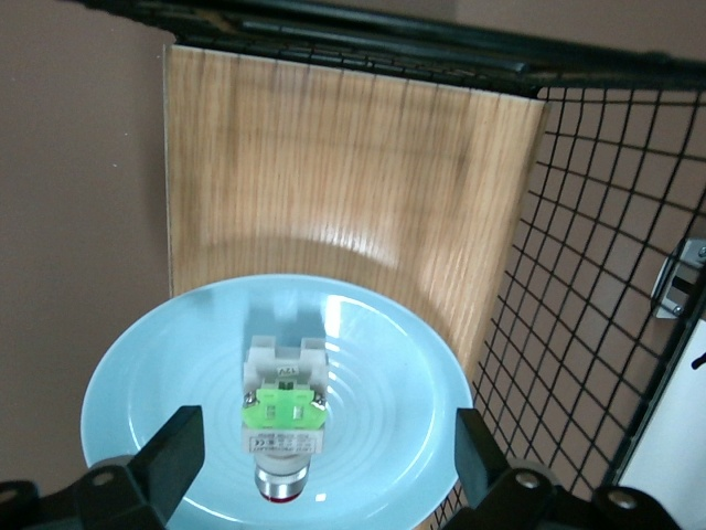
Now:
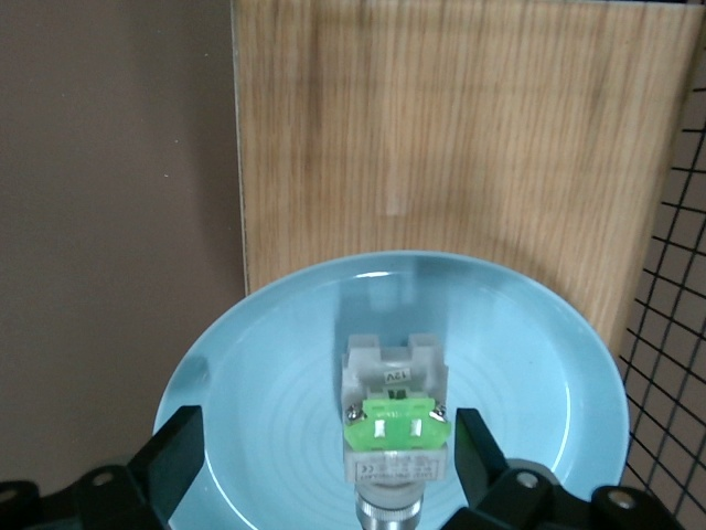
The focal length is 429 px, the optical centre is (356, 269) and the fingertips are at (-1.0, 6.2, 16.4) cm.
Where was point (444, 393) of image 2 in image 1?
[325, 387]
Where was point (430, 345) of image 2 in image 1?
[317, 348]
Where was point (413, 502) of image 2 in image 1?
[298, 470]
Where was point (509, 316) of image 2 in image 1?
[385, 329]
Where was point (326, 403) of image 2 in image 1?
[235, 388]
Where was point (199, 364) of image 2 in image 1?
[127, 349]
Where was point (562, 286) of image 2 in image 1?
[432, 306]
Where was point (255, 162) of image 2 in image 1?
[180, 190]
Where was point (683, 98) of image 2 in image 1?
[528, 169]
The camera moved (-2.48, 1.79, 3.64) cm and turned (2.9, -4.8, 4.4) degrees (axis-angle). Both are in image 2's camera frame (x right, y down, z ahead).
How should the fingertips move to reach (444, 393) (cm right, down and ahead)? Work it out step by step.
In image 1: (325, 387)
Lens distortion: small
With the camera's turn undone = (325, 387) rotated by (-2.9, 4.8, -4.4) degrees = (371, 411)
Shift in x = 371 − 444 = -73 px
Pixels from centre = 371 − 356 = 15 px
Depth = (focal length × move right − pixels from centre × move ahead) ÷ shift = (429 × (-2.48) − 15 × 3.64) ÷ (-73) = (-1063.92 − 54.6) ÷ (-73) = -1118.52 ÷ (-73) = 15.3 cm
Right of the camera = (x − centre x) × depth ÷ focal length = (444 − 356) × 15.3 ÷ 429 = 3.1 cm
Down from the camera = (y − centre y) × depth ÷ focal length = (393 − 269) × 15.3 ÷ 429 = 4.4 cm
From the fingertips = (right, down, depth) − fingertips = (3.1, 4.4, 15.3) − (-1.0, 6.2, 16.4) = (4.1, -1.8, -1.1) cm
Would closing now pinch that exact spot? no
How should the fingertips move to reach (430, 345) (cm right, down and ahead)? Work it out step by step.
In image 1: (317, 348)
Lens distortion: small
With the camera's turn undone = (317, 348) rotated by (-2.9, 4.8, -4.4) degrees = (360, 372)
Shift in x = 360 − 430 = -70 px
Pixels from centre = 360 − 356 = 4 px
Depth = (focal length × move right − pixels from centre × move ahead) ÷ shift = (429 × (-2.48) − 4 × 3.64) ÷ (-70) = (-1063.92 − 14.56) ÷ (-70) = -1078.48 ÷ (-70) = 15.4 cm
Right of the camera = (x − centre x) × depth ÷ focal length = (430 − 356) × 15.4 ÷ 429 = 2.7 cm
Down from the camera = (y − centre y) × depth ÷ focal length = (345 − 269) × 15.4 ÷ 429 = 2.7 cm
From the fingertips = (right, down, depth) − fingertips = (2.7, 2.7, 15.4) − (-1.0, 6.2, 16.4) = (3.7, -3.5, -1.0) cm
Would closing now pinch that exact spot? no
